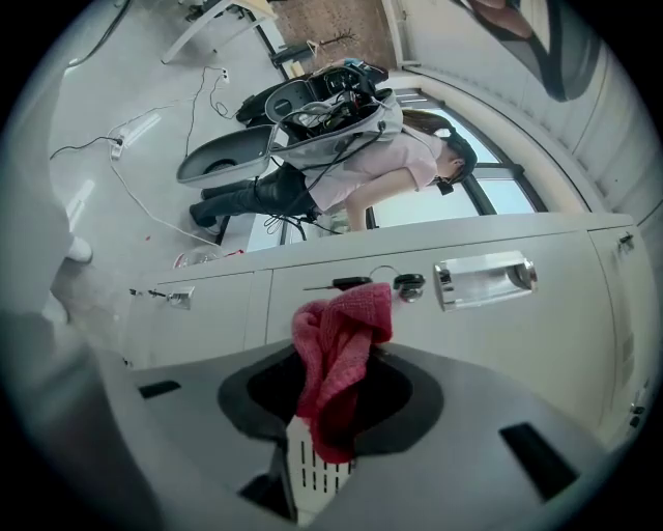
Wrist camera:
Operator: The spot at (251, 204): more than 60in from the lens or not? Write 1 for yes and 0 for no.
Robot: 0
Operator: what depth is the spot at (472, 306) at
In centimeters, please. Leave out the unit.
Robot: 10.4
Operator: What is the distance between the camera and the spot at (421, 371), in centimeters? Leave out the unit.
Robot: 5.2
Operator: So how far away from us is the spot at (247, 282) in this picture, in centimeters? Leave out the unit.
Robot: 19.2
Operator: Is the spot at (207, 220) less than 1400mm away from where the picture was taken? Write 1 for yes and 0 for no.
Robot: 1
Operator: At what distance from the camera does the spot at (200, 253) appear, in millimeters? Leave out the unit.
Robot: 724
